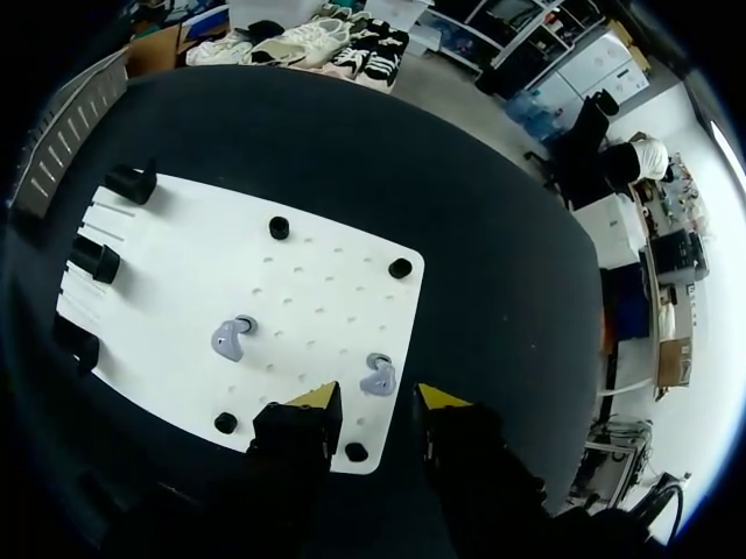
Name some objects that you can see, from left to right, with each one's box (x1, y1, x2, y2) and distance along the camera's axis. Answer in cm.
white perforated board: [57, 175, 424, 474], 14.5 cm
black cylindrical knob: [214, 412, 238, 434], 10.3 cm
black cylindrical knob: [269, 217, 289, 240], 13.3 cm
black cylindrical knob: [345, 443, 368, 462], 12.4 cm
black cylindrical knob: [388, 259, 413, 280], 15.3 cm

